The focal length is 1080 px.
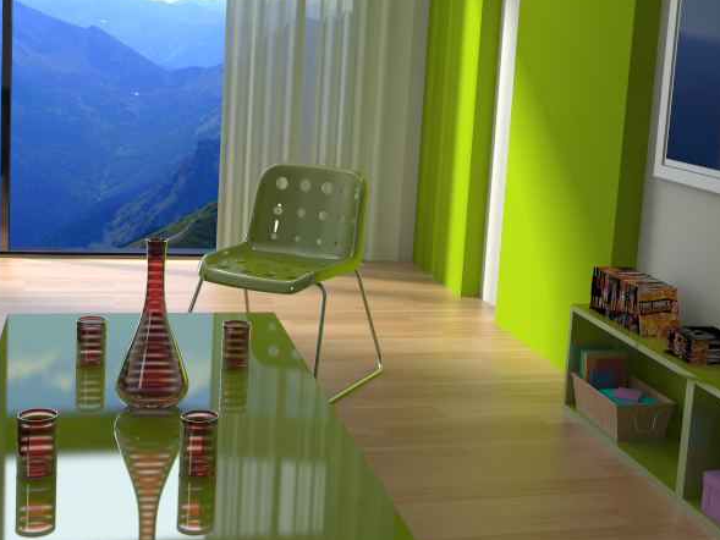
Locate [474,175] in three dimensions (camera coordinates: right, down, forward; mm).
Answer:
(573, -472, 5367)

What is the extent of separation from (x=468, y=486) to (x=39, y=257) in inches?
136

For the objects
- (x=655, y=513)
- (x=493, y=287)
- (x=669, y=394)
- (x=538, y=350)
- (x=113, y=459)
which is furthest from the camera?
(x=493, y=287)

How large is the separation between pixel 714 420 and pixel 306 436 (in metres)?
1.24

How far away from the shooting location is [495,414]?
12.3 ft

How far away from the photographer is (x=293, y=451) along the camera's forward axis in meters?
2.37

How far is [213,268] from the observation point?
384cm

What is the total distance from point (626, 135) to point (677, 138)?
0.26 meters

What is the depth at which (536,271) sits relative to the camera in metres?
4.54

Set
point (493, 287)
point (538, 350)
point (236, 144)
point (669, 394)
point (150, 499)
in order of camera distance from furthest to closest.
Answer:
point (236, 144), point (493, 287), point (538, 350), point (669, 394), point (150, 499)

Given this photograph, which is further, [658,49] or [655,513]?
[658,49]

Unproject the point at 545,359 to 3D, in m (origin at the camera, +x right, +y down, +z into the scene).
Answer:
(0.76, 0.37, 4.44)

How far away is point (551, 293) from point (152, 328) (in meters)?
2.22

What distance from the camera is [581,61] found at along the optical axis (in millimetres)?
4102

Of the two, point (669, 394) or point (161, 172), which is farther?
point (161, 172)

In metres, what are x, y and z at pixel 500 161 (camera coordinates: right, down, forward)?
(0.68, -0.53, 5.23)

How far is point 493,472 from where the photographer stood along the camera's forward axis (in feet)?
10.6

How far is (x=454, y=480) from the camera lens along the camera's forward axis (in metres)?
3.15

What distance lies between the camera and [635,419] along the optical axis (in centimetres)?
345

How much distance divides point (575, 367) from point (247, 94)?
2750mm

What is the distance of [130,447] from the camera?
2.35m

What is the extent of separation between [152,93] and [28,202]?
1.74 meters

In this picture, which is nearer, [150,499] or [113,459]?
[150,499]
